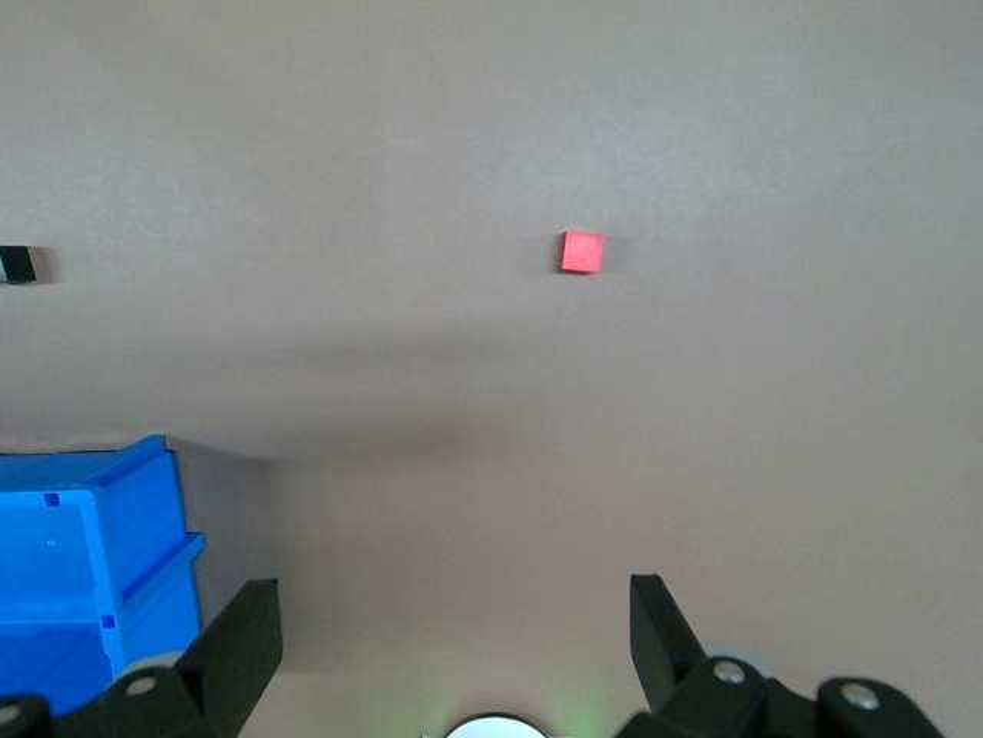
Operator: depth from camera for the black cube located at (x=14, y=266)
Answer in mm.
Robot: 590
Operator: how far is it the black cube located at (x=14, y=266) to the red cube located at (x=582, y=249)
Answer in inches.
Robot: 22.2
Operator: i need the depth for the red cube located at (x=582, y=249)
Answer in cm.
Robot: 55.4
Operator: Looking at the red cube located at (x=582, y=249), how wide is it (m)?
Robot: 0.042
